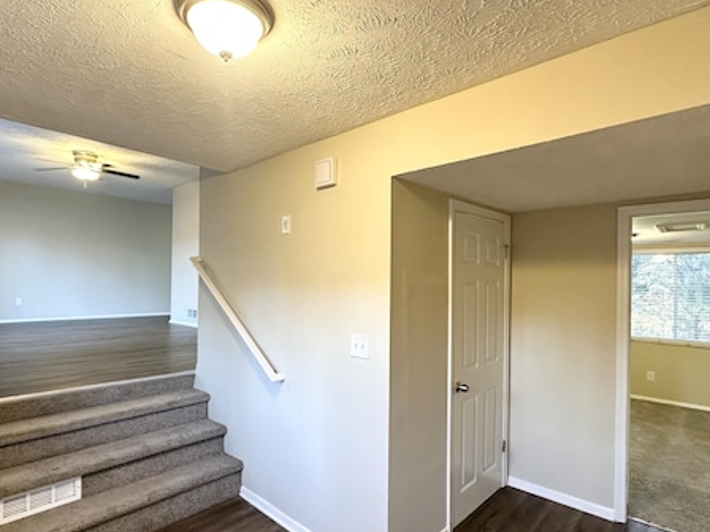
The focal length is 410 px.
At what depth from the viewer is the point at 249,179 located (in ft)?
9.65

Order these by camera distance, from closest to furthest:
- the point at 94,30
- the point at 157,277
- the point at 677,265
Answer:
the point at 94,30 → the point at 677,265 → the point at 157,277

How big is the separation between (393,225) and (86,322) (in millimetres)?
7194

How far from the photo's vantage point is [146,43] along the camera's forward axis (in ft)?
4.78

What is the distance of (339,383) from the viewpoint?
7.55ft

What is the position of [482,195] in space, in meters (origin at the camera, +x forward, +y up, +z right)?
(2.58, 0.43, 0.79)

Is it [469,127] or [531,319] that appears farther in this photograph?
[531,319]

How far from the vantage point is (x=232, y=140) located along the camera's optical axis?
242 cm

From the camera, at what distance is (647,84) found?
1.40m

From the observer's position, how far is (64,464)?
238 centimetres

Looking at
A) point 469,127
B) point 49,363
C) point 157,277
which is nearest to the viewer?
point 469,127

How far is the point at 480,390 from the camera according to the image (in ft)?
9.38

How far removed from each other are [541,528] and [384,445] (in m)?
1.39

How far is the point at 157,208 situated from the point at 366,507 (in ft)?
25.9

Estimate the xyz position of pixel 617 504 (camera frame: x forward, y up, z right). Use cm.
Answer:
(267, -157, 171)

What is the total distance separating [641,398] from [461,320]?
4456 millimetres

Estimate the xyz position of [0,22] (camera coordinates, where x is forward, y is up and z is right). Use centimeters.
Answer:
(133, 78, -115)

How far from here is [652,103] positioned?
1380 millimetres

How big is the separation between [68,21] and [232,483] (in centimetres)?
285

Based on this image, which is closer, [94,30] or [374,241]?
[94,30]

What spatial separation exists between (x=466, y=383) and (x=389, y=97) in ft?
6.03

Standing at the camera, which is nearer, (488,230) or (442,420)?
(442,420)

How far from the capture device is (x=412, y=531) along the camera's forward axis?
2.21 metres
